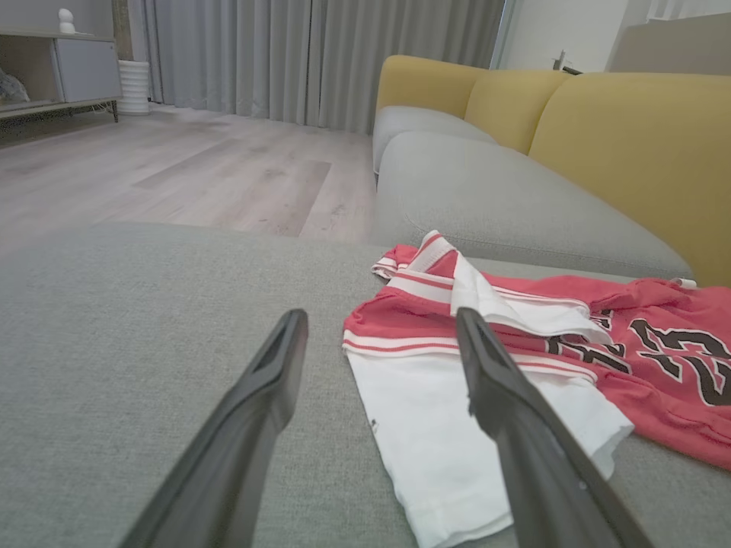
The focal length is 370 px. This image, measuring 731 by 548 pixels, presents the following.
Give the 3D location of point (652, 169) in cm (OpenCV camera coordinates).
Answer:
(68.4, -25.0, 85.3)

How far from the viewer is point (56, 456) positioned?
0.17 metres

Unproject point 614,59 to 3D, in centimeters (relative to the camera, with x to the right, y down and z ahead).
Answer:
(106.3, -92.0, 155.2)

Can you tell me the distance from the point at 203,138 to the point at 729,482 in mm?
2732

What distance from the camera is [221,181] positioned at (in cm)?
172.1

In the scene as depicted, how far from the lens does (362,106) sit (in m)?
3.39

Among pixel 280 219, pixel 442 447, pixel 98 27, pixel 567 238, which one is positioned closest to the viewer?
pixel 442 447

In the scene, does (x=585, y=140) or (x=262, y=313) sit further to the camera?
(x=585, y=140)

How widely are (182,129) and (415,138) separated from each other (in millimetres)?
1933

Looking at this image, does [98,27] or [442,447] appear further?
[98,27]

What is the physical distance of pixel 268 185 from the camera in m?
1.76

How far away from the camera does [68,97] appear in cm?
203.3

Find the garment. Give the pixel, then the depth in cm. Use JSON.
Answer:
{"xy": [661, 358], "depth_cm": 24.5}

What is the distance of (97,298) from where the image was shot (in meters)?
0.27

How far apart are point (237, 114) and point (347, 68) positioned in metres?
1.05

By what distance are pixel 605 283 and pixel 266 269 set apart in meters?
0.32

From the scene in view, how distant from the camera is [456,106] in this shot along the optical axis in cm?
257.5

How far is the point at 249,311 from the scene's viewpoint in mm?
274
